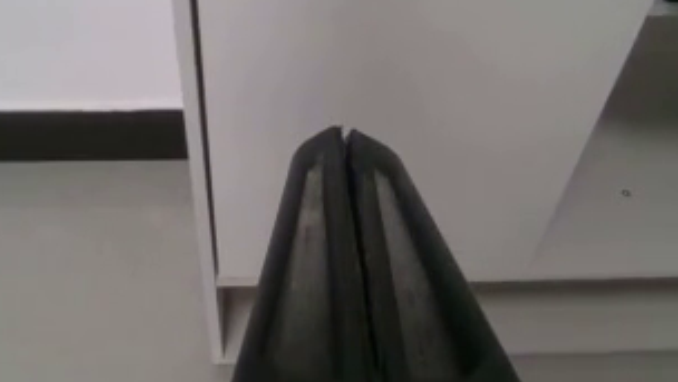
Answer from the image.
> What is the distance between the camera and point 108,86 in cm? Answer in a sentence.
Looking through the camera, point 108,86 is about 78.7 centimeters away.
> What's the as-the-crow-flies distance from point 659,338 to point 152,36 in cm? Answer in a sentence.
From point 659,338 to point 152,36 it is 62.4 centimeters.
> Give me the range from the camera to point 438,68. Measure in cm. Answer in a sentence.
Point 438,68 lies at roughly 45.6 centimeters from the camera.
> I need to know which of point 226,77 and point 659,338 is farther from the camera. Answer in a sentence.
Between point 226,77 and point 659,338, the more distant from the lens is point 659,338.
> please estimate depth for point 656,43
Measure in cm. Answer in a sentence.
The z-distance from the camera to point 656,43 is 82.1 centimeters.
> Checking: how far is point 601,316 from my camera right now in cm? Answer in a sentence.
The estimated depth of point 601,316 from the camera is 79.6 centimeters.
